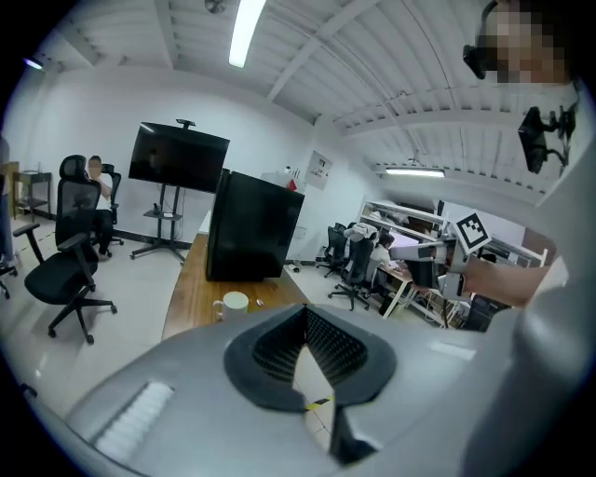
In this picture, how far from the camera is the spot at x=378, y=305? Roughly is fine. It's 2.1 metres away.
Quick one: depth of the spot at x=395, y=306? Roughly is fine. The depth is 1.8 metres.
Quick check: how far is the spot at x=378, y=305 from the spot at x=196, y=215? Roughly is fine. They're about 3.2 metres apart.
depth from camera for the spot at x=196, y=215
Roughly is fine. The spot at x=196, y=215 sits about 1.7 metres away.
